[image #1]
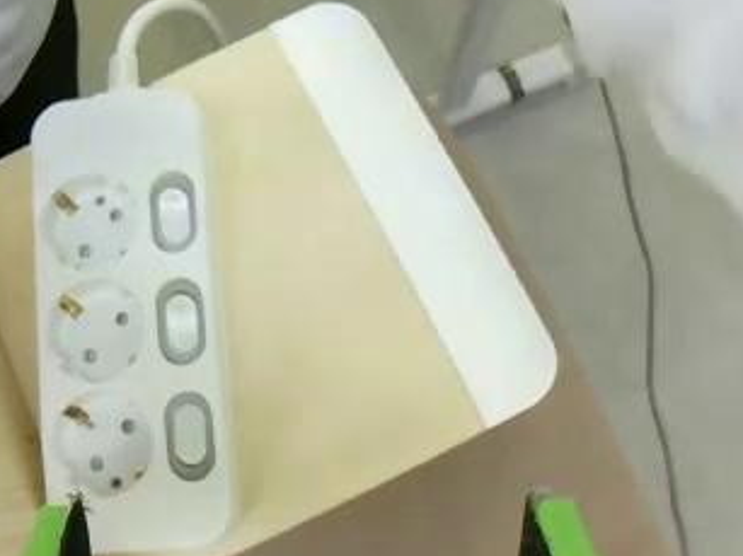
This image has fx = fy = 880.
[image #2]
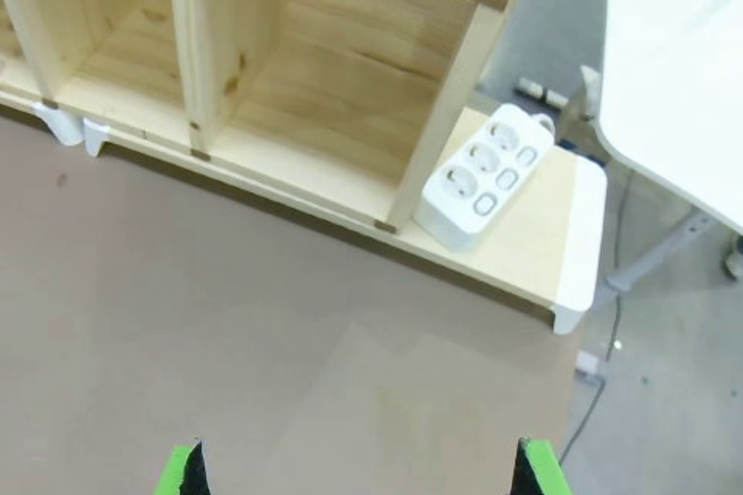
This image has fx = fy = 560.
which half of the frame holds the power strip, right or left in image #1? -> left
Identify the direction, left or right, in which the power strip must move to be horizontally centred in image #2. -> left
